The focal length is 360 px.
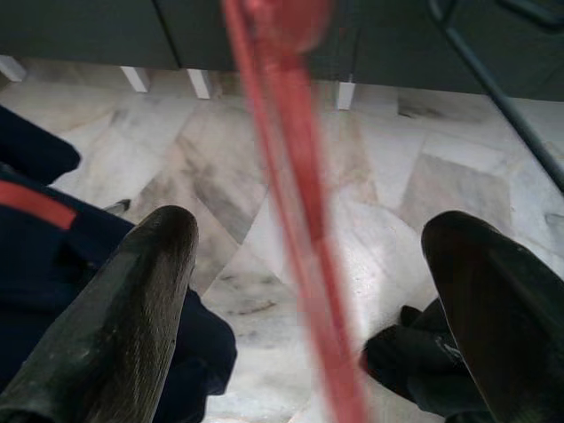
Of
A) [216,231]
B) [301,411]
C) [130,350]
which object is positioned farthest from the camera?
[216,231]

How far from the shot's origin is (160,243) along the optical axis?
0.08 meters

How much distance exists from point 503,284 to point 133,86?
3.847 feet

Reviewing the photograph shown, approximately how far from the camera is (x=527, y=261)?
2.74 inches

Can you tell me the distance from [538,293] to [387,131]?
1.00 m

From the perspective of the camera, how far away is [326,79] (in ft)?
2.65

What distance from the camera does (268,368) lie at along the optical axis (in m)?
0.79

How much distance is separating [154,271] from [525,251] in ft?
0.24

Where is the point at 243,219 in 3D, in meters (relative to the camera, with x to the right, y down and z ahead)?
(-0.097, 0.022, 0.925)

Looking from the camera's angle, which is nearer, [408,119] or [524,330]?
[524,330]

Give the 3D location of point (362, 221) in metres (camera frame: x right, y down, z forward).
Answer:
(0.205, 0.026, 0.909)

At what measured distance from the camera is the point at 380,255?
34.36 inches

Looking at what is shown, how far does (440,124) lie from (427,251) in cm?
102.8

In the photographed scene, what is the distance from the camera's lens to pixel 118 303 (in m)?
0.06

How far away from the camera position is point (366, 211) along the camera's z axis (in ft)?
3.01

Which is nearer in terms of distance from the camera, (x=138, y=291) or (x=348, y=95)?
(x=138, y=291)

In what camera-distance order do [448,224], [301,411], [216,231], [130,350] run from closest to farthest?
[130,350]
[448,224]
[301,411]
[216,231]

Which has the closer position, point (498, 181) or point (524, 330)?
point (524, 330)

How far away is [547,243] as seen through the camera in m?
0.87

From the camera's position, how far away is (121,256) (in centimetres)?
7.1

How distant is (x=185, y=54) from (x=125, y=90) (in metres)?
0.38

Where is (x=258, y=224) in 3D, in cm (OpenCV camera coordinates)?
(-5.8, 3.3, 91.8)

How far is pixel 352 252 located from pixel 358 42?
1.537 ft
